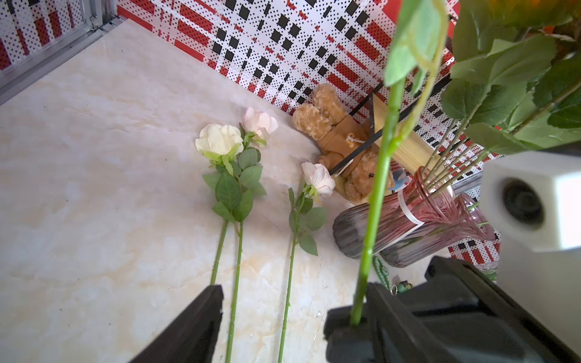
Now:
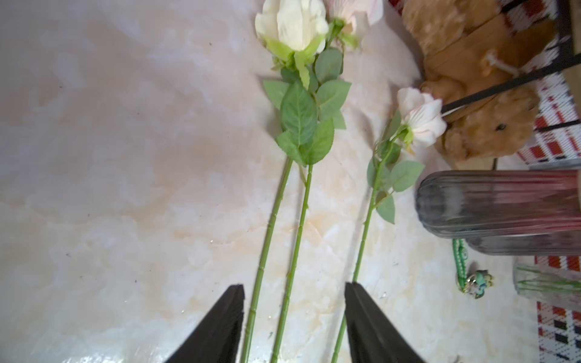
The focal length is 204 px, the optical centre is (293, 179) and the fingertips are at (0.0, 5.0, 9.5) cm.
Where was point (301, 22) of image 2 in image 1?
[223, 140]
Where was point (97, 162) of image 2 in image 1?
[87, 242]
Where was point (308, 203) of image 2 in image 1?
[243, 248]
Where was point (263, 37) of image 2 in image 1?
[201, 150]
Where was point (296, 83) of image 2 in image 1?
[224, 173]
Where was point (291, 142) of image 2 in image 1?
[223, 208]
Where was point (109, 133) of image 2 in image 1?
[96, 223]
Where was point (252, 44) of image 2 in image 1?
[195, 155]
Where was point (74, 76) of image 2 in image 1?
[74, 192]
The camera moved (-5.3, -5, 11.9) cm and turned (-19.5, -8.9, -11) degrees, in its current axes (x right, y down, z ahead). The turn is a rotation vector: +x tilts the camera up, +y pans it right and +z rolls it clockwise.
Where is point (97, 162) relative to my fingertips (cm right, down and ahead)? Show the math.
In image 1: (87, 242)
Lens distortion: small
Without the rotation = (87, 242) rotated by (19.5, 8.9, 11) degrees = (144, 136)
Disparity in x = 144 - 97 = 47 px
Pixels from centre = 144 - 293 = -149 px
Depth = (focal length * move right - pixels from centre * move ahead) / disparity = (204 * (-5.3) - (-149) * 11.9) / 47 = (-1081.2 - (-1773.1)) / 47 = 691.9 / 47 = 14.7 cm
Right of the camera = (x - centre x) * depth / focal length = (97 - 293) * 14.7 / 204 = -14.1 cm
Down from the camera = (y - centre y) * depth / focal length = (162 - 179) * 14.7 / 204 = -1.2 cm
Offset = (right, down, depth) - fingertips = (-14.1, -1.2, 14.7) - (0.0, 5.0, 9.5) = (-14.1, -6.2, 5.2) cm
If I closed now, would that point be between the fingertips? no
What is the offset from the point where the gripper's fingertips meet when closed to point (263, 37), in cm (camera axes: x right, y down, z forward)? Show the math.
In image 1: (201, 150)
Lens distortion: small, but non-square pixels can throw off triangulation
Depth: about 22.6 cm
Right of the camera: about -3.4 cm
Down from the camera: about -14.8 cm
Offset = (right, down, depth) - fingertips = (-3.4, -14.8, 22.6) - (0.0, 5.0, 9.5) = (-3.4, -19.8, 13.1) cm
If I closed now, would that point be between the fingertips? no
